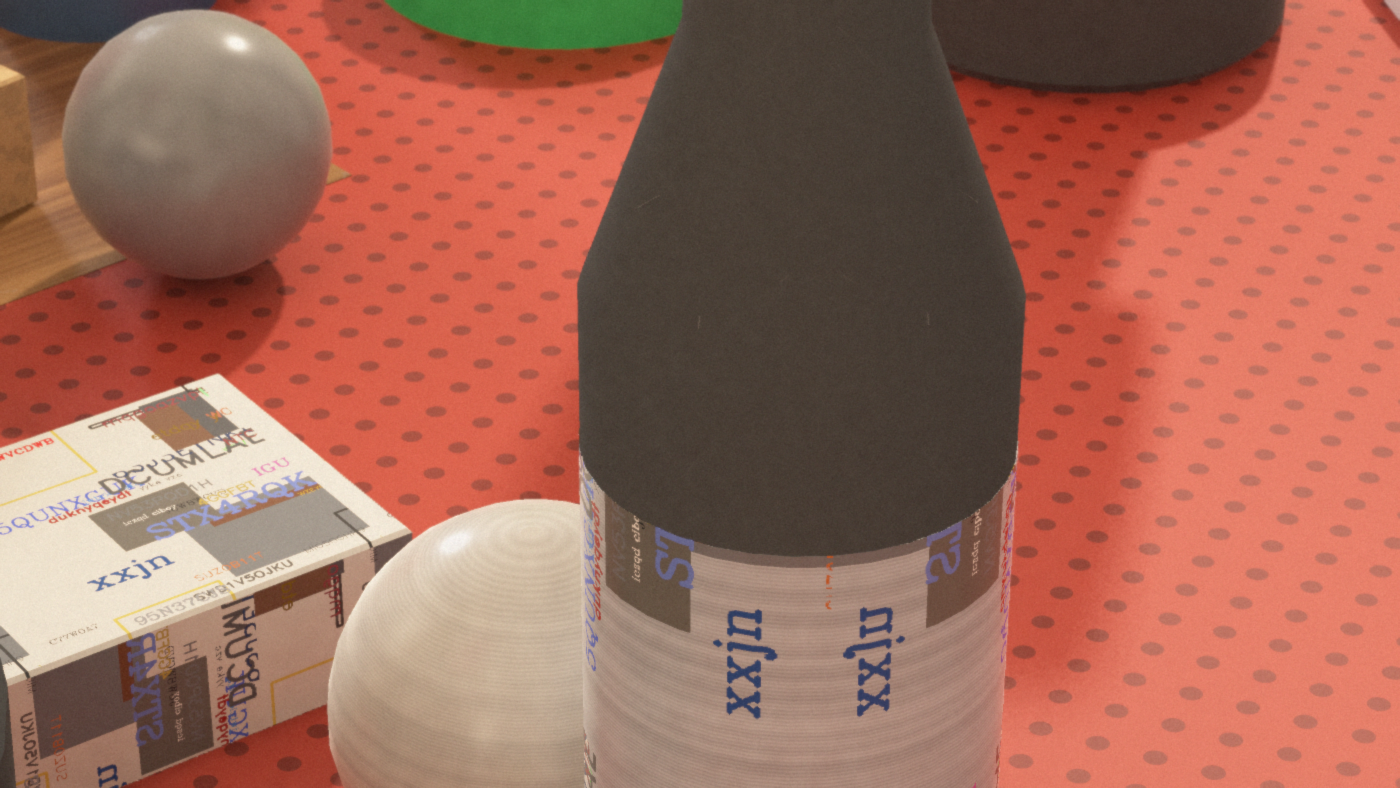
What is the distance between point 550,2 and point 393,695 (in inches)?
13.40

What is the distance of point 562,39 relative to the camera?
2.816 ft

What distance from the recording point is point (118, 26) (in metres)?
0.860

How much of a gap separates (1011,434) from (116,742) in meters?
0.197

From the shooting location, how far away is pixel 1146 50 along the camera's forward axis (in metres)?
0.831

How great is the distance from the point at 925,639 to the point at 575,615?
85mm

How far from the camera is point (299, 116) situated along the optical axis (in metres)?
0.736

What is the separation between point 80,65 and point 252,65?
13.2 cm

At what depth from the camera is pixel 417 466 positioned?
0.695 metres

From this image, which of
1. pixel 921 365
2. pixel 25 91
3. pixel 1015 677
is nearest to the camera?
pixel 921 365

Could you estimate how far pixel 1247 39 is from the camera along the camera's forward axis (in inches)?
33.33

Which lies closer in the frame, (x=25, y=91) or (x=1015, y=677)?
(x=1015, y=677)

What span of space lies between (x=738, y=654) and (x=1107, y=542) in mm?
217

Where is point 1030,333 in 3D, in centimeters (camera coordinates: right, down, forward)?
(6.9, -1.3, 74.1)

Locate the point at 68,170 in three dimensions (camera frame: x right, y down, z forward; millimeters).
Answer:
(-132, -47, 742)

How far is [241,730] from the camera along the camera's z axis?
0.616 meters

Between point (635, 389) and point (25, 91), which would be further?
point (25, 91)

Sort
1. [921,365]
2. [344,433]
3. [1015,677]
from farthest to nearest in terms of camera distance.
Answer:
[344,433], [1015,677], [921,365]

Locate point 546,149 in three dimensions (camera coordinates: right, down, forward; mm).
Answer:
(-35, -56, 813)

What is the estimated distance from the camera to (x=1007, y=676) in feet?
2.083

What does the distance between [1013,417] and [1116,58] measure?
1.220ft

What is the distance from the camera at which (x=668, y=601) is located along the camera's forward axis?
1.541 ft
